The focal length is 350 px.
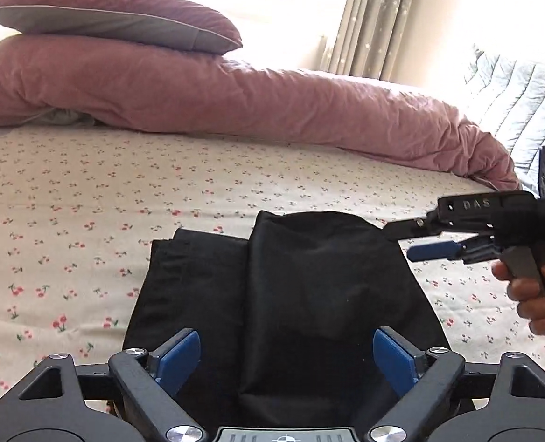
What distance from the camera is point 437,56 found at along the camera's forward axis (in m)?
2.091

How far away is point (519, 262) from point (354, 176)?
491mm

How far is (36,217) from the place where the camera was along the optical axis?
353 mm

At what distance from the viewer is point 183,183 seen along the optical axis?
1.683 feet

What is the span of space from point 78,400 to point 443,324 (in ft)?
1.179

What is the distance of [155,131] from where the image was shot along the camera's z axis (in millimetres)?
678

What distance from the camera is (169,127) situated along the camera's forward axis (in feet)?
2.223

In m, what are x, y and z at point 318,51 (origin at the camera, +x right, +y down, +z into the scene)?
(0.331, -1.281, 2.401)

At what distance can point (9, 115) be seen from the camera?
55.9 centimetres

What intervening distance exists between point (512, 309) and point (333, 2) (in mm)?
2547

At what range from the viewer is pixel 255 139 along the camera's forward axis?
771mm

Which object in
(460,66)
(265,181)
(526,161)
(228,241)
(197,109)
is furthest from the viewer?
(460,66)

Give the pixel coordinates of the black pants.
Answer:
[288, 290]

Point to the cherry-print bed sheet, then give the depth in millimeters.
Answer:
[54, 216], 364 millimeters

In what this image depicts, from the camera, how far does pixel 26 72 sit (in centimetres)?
54.5

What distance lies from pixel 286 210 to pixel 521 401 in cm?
44.4

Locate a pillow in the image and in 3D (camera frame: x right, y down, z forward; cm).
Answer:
(110, 18), at (-36.2, -46.1, 62.7)

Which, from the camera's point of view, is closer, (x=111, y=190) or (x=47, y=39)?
(x=111, y=190)

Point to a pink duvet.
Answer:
(218, 99)

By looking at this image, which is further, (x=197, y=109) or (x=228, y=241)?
(x=197, y=109)

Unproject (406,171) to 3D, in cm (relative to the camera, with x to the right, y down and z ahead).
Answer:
(35.8, -13.9, 88.6)
